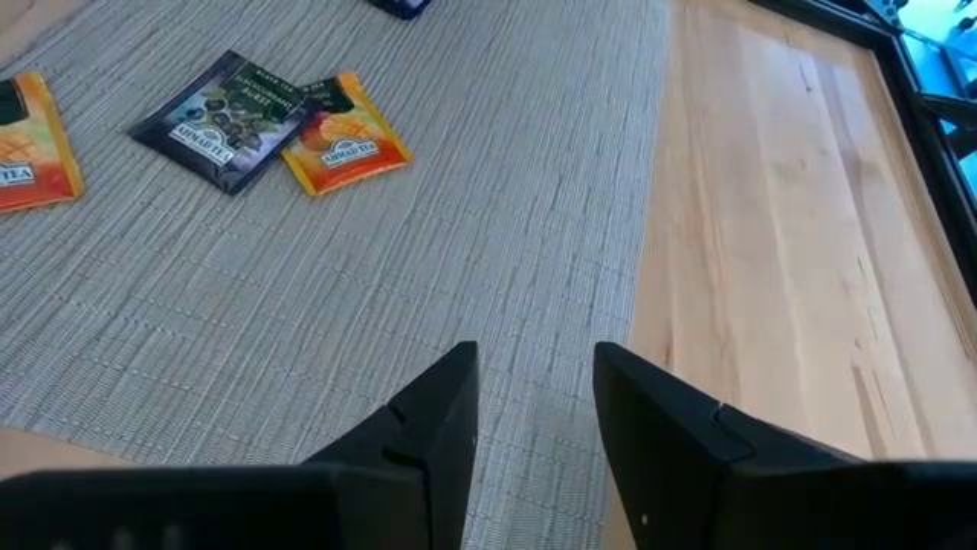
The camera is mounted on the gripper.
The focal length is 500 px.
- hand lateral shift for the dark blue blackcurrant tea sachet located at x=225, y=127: Left 0.161 m
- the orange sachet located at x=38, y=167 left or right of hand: Left
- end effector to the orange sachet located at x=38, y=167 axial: 0.136 m
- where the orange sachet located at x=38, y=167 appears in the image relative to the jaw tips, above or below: Above
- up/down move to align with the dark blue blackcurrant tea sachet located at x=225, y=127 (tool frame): Up 0.037 m
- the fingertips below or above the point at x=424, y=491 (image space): Above
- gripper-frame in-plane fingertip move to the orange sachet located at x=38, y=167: Left 0.226 m, then up 0.022 m
